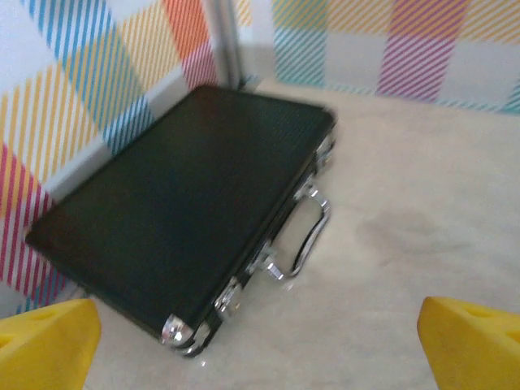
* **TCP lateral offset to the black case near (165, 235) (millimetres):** left 77
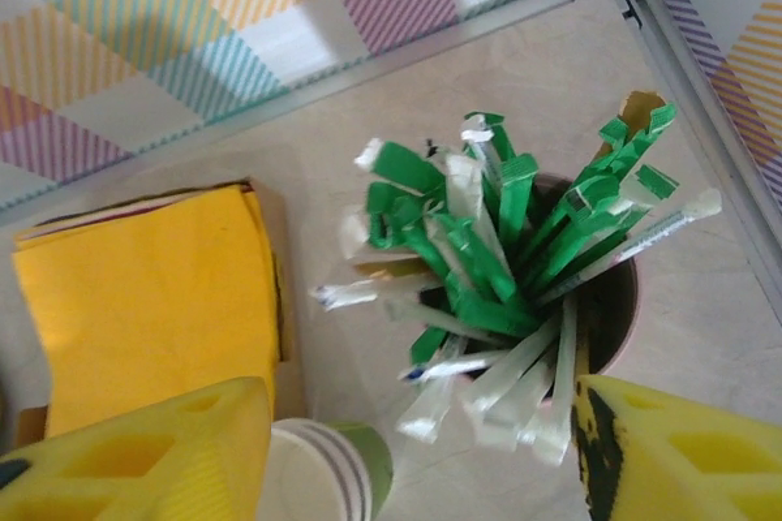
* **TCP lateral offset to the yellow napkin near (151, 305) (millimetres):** left 209
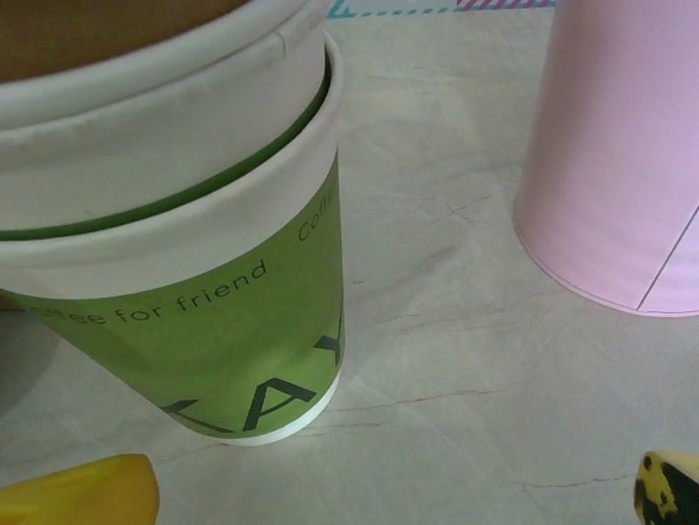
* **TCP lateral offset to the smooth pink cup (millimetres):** right 80
